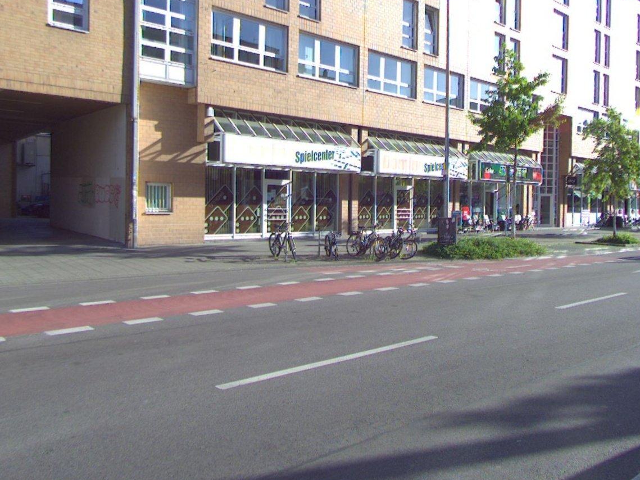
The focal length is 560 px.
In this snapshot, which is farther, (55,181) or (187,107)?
(55,181)

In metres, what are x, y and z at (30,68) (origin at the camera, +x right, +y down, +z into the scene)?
(-8.04, -4.56, 15.04)

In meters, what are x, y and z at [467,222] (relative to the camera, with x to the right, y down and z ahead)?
(8.07, -0.97, 30.80)

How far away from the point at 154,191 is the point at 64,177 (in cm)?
554

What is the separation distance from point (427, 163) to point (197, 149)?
11455 mm

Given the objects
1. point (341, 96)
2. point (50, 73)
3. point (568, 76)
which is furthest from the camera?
point (568, 76)

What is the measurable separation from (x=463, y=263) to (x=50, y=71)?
12895 millimetres

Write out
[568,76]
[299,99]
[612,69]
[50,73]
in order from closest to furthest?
[50,73] < [299,99] < [568,76] < [612,69]

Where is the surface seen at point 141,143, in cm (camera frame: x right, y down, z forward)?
(-586, -305, 1800)

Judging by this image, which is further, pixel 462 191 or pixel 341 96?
pixel 462 191

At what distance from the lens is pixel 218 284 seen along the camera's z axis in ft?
36.3

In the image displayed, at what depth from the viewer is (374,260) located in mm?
16422

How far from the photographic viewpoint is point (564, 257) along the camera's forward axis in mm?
18810

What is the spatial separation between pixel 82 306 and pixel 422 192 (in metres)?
21.8

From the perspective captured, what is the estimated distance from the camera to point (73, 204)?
825 inches

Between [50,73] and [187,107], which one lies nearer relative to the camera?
[50,73]

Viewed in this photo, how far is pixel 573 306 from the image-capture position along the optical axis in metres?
8.73

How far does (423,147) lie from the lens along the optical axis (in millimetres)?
26152

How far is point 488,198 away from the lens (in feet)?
120

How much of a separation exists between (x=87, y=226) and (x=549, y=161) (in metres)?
29.6

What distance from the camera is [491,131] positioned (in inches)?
835

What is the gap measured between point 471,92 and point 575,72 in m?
8.05

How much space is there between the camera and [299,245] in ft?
64.0
